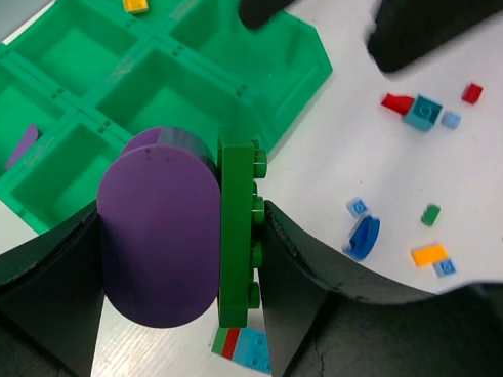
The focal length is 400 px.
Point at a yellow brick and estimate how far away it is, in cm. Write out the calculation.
Location: (432, 253)
Endpoints: (412, 259), (445, 251)
Size in pixels = √((445 - 412)² + (259 - 251)²) = 34 px
Real size ≈ 3.7 cm
Depth = focal length × real size / size in pixels = 400 × 3.7 / 34 = 43.5 cm
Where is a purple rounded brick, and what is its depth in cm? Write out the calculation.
Location: (159, 192)
Endpoints: (158, 129), (158, 327)
Size in pixels = 327 - 129 = 198 px
Real size ≈ 6.6 cm
Depth = focal length × real size / size in pixels = 400 × 6.6 / 198 = 13.3 cm
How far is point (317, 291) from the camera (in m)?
0.071
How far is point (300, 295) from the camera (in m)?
0.082
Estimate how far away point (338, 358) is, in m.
0.062
